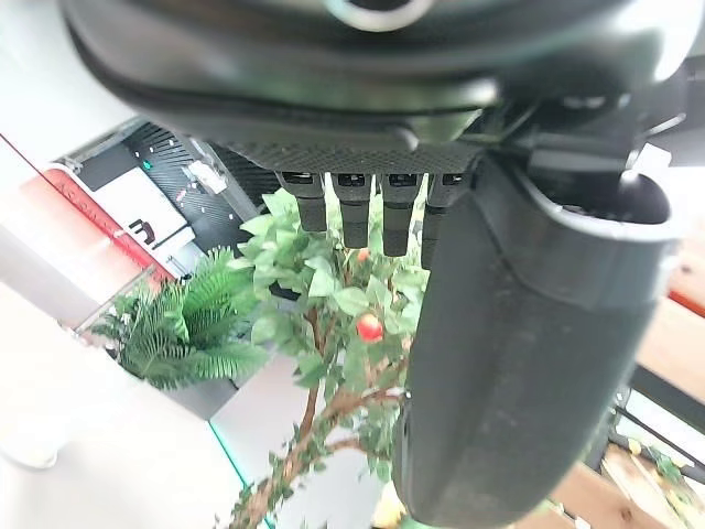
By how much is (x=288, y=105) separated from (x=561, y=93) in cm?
4.2

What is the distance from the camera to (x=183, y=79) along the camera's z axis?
0.164 ft

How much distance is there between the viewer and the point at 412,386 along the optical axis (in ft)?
0.286

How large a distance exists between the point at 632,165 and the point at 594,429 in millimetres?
49

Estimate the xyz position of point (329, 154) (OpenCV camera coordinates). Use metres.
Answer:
(-0.009, -0.028, 0.077)

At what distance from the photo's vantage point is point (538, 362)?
59mm

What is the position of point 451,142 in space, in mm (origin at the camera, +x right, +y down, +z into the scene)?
(15, -24, 61)

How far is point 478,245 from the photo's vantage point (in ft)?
0.198

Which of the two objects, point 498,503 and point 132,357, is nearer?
point 498,503

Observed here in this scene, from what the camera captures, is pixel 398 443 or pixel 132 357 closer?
pixel 398 443

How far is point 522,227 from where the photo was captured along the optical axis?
5.3cm

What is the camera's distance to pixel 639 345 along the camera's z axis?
0.191ft

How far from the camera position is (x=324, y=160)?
79mm

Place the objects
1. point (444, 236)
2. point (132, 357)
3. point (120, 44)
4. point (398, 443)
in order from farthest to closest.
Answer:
point (132, 357), point (398, 443), point (444, 236), point (120, 44)

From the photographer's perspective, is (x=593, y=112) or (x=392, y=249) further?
(x=392, y=249)

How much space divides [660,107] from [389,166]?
47mm

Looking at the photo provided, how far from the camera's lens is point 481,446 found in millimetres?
71

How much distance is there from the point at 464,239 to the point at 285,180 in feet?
0.253

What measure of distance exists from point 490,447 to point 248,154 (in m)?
0.080

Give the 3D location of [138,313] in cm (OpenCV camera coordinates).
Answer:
(-85.2, 13.7, 123.1)

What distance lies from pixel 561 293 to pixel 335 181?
9.0 cm

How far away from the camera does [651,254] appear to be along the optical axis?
4.9cm

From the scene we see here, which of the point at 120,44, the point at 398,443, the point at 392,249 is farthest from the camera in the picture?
the point at 392,249
